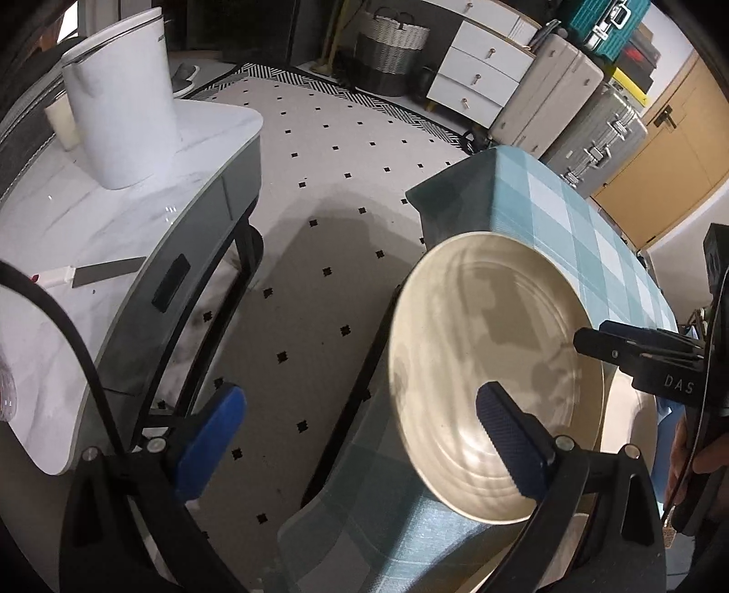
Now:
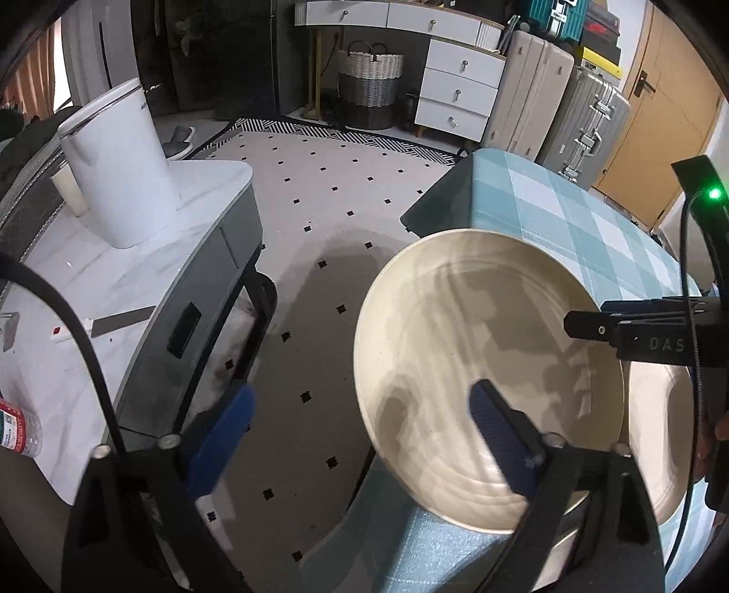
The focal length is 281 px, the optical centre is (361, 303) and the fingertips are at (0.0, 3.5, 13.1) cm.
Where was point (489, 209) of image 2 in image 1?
[507, 210]
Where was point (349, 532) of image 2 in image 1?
[327, 505]
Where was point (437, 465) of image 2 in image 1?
[441, 457]
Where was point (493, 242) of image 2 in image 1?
[512, 249]
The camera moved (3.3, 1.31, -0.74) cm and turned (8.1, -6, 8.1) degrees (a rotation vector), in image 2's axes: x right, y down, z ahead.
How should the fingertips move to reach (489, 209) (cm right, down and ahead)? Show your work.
In image 1: (507, 210)
Lens distortion: too large to triangulate
Depth by eye: about 24.8 cm
Right of the camera: about 12.7 cm
Down from the camera: about -9.3 cm
From the fingertips = (right, down, depth) - fingertips = (12.7, -9.3, 24.8) - (0.0, 3.5, 13.1) = (12.7, -12.8, 11.7) cm
Is that point where the fingertips would close? no
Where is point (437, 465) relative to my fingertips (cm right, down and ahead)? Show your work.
In image 1: (441, 457)
Lens distortion: too large to triangulate
Depth by eye: about 12.2 cm
Right of the camera: about 3.8 cm
Down from the camera: about 8.2 cm
From the fingertips = (right, down, depth) - fingertips = (3.8, 8.2, 12.2) - (0.0, 3.5, 13.1) = (3.8, 4.7, -0.9) cm
Is that point where the fingertips would close? no
